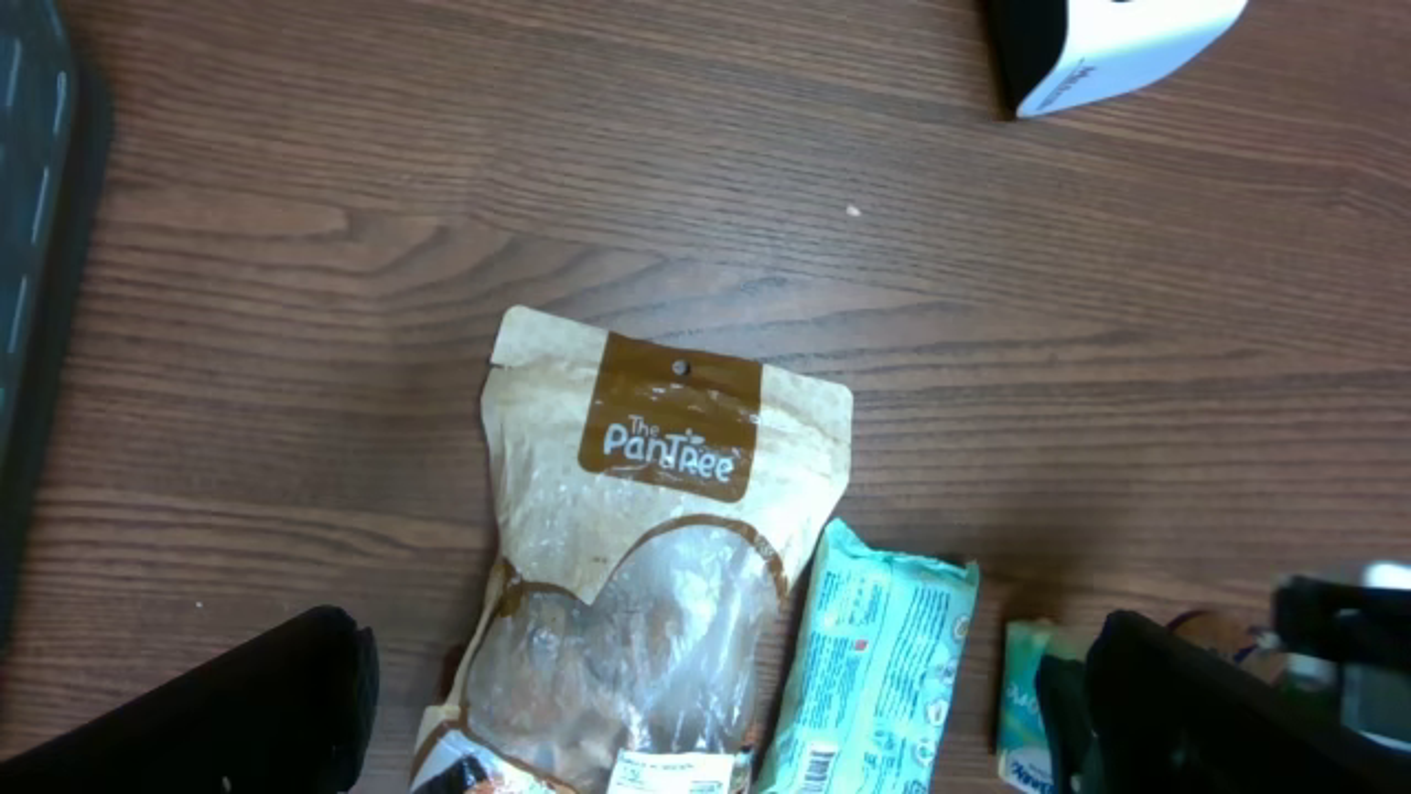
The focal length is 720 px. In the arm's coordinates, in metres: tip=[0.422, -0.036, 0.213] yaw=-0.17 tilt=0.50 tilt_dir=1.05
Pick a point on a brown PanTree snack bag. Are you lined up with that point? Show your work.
Brown PanTree snack bag: pixel (673, 451)
Where the gripper would land: (616, 489)
Error right in the image ≈ 0.023 m
Error up in the image ≈ 0.015 m
Image right, in the arm's axes = (cos(yaw), sin(yaw)) = (cos(-0.17), sin(-0.17)) = (0.986, -0.169)
Image up, in the arm's axes = (-sin(yaw), cos(yaw)) = (0.169, 0.986)
Move = error right · image right + error up · image up = 0.023 · (0.986, -0.169) + 0.015 · (0.169, 0.986) = (0.025, 0.011) m
Goal = tip + move = (0.422, -0.036) + (0.025, 0.011) = (0.447, -0.025) m
Length of the move = √(0.025² + 0.011²) = 0.027 m
Lined up (within 0.02 m)? 0.027 ≥ 0.02, so no
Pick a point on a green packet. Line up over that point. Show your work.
Green packet: pixel (869, 687)
Where the gripper would land: (616, 489)
Error right in the image ≈ 0.109 m
Error up in the image ≈ -0.088 m
Image right, in the arm's axes = (cos(yaw), sin(yaw)) = (cos(-0.17), sin(-0.17)) = (0.986, -0.169)
Image up, in the arm's axes = (-sin(yaw), cos(yaw)) = (0.169, 0.986)
Move = error right · image right + error up · image up = 0.109 · (0.986, -0.169) + (-0.088) · (0.169, 0.986) = (0.093, -0.105) m
Goal = tip + move = (0.422, -0.036) + (0.093, -0.105) = (0.515, -0.141) m
Length of the move = √(0.093² + (-0.105)²) = 0.140 m
Lined up before the move (within 0.02 m)? 0.140 ≥ 0.02, so no
